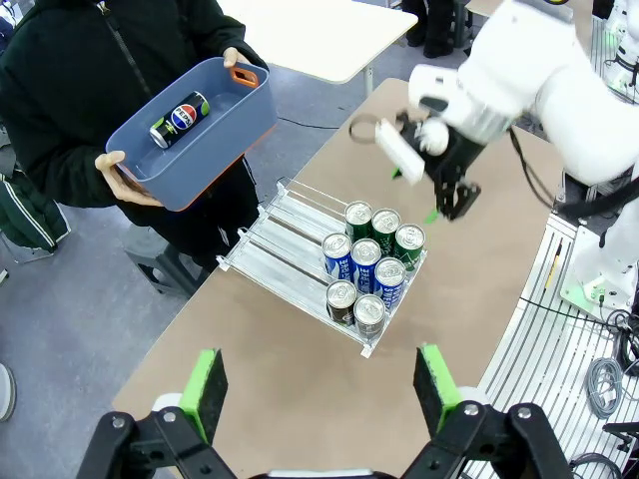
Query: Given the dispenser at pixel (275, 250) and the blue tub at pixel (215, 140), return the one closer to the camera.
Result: blue tub
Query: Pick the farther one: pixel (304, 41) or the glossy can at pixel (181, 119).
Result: pixel (304, 41)
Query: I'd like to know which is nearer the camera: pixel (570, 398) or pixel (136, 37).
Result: pixel (136, 37)
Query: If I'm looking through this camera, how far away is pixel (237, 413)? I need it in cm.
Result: 62.5
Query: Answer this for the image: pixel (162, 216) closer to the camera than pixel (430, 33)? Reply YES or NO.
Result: YES
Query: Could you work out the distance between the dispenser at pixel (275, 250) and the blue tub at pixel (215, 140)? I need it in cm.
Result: 31.6
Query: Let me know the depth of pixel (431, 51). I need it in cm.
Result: 247.6
